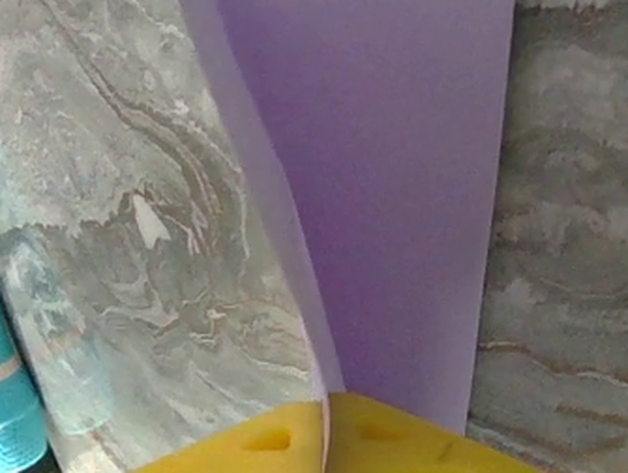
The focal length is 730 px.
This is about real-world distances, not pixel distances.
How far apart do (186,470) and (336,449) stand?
1.5 centimetres

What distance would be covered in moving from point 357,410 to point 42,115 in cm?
22.4

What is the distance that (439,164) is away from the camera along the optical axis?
0.368 ft

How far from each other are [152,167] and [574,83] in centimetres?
14.2

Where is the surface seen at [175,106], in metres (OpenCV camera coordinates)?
(-0.036, -0.033, 0.185)

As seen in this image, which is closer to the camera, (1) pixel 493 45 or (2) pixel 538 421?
(1) pixel 493 45

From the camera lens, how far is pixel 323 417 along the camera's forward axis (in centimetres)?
8.7

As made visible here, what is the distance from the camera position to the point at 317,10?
10.9 cm

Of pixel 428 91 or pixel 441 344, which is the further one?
pixel 441 344

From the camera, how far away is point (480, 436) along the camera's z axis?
5.58 inches

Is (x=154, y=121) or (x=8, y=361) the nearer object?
(x=154, y=121)

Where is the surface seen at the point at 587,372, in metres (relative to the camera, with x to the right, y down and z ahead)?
(0.042, 0.021, 0.114)

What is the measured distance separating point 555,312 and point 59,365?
0.354m

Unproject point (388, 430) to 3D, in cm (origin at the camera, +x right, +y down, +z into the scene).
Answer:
(0.8, 2.1, 8.4)

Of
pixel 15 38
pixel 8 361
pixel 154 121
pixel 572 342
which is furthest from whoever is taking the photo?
pixel 8 361

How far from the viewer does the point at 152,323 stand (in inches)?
10.42

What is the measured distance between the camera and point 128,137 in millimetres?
217

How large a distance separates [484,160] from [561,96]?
0.017 m

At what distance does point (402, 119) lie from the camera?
110 mm

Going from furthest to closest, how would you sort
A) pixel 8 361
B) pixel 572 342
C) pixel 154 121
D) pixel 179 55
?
pixel 8 361
pixel 154 121
pixel 179 55
pixel 572 342

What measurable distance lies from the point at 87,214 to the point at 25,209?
8.8 cm

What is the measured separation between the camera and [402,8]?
0.100m

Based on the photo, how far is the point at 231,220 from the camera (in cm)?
18.6
